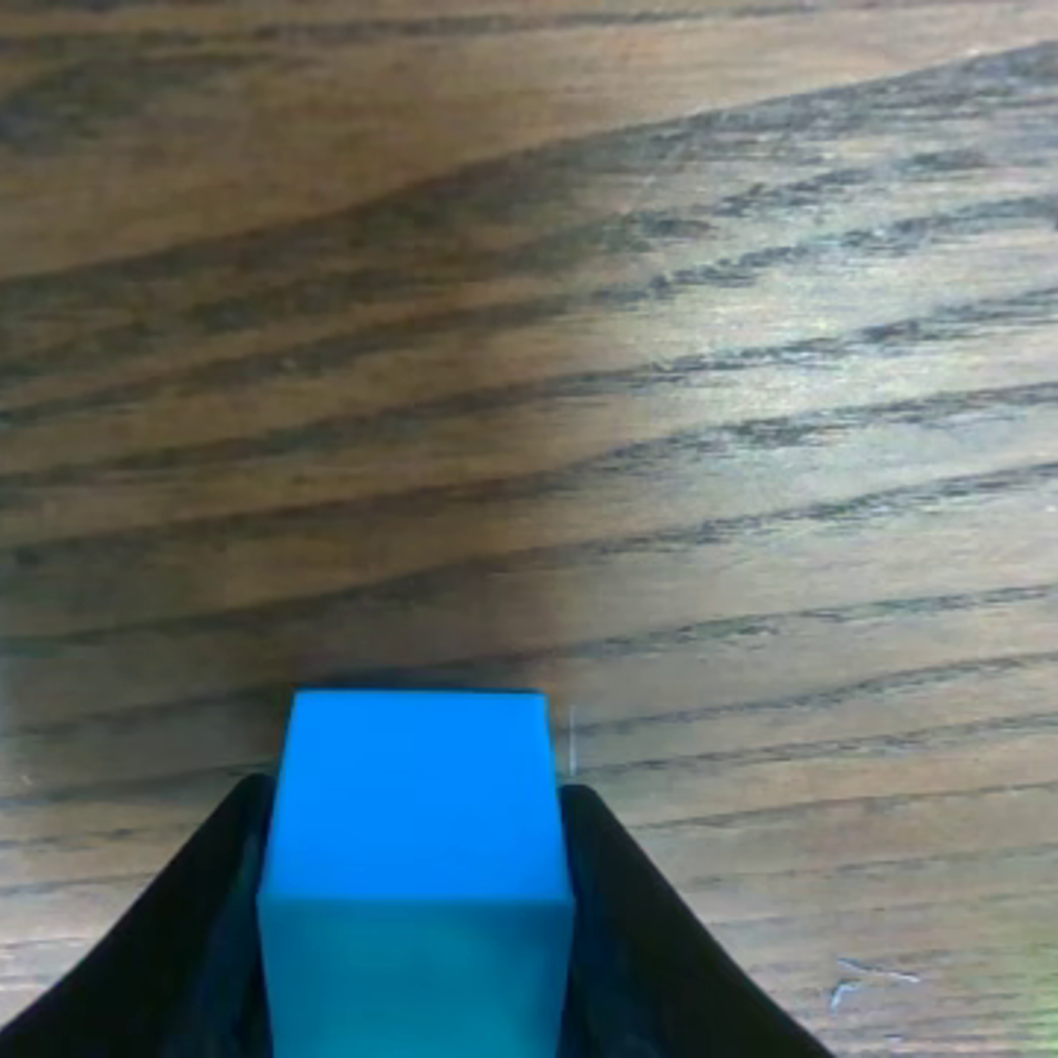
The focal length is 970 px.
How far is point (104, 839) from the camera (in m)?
0.109
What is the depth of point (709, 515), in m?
0.089
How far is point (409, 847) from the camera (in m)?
0.080
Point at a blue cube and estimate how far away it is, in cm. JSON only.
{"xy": [418, 883], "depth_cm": 7.7}
